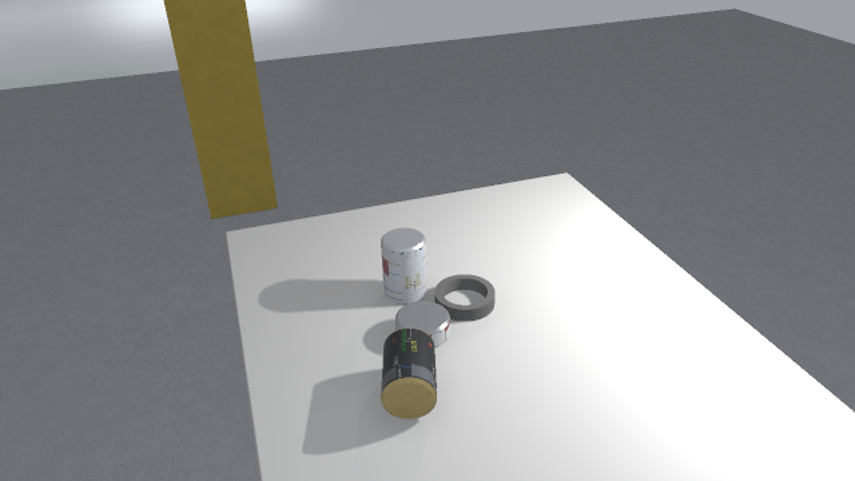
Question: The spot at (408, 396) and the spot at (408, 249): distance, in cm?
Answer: 26.8

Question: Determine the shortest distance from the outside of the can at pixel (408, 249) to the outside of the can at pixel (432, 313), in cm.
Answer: 3.4

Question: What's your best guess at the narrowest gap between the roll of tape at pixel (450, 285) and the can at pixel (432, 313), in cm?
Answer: 1.1

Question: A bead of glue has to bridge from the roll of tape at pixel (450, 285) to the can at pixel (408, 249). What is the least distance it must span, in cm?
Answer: 1.7

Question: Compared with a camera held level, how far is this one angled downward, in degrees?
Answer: 31

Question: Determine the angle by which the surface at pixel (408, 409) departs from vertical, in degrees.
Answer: 0

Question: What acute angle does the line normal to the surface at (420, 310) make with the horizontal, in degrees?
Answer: 90

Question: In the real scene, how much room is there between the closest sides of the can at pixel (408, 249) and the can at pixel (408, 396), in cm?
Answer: 14.7

